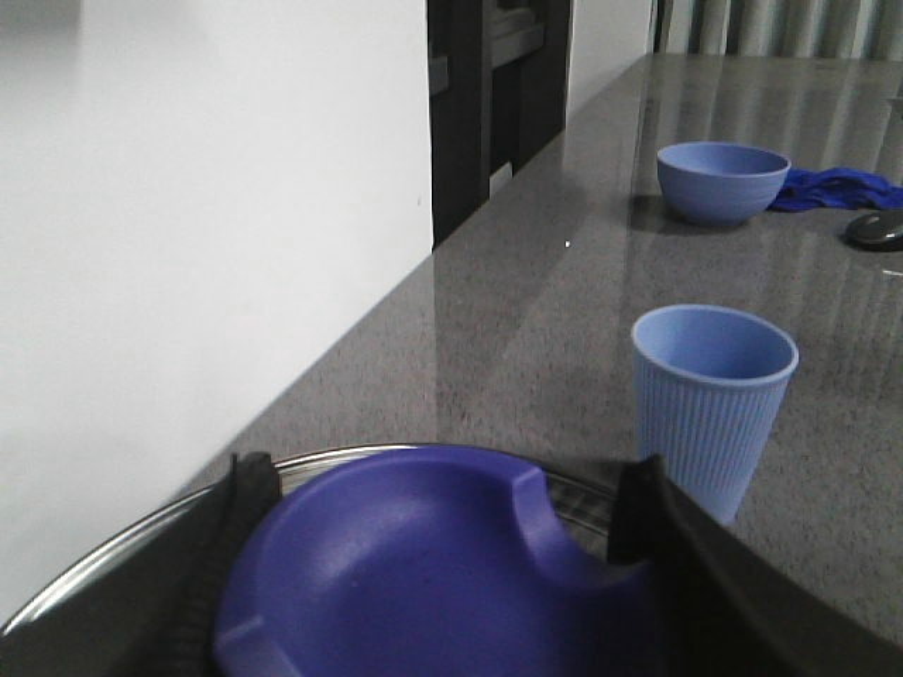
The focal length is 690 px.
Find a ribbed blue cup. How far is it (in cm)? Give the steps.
Position in the image: (710, 402)
Edges: (635, 377), (770, 432)
Apparent size = sqrt((770 - 635)**2 + (432 - 377)**2) = 146 px
True size ~ 7.2 cm
Depth = focal length * true size / apparent size = 690 * 7.2 / 146 = 34.0 cm
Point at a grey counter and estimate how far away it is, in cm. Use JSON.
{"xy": [522, 310], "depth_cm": 62.9}
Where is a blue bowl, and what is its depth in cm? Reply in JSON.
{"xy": [721, 182], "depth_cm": 74.5}
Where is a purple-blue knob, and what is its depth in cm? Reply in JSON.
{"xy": [425, 577], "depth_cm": 10.2}
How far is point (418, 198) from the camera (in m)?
0.688
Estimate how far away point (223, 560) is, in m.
0.084
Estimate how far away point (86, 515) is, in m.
0.356
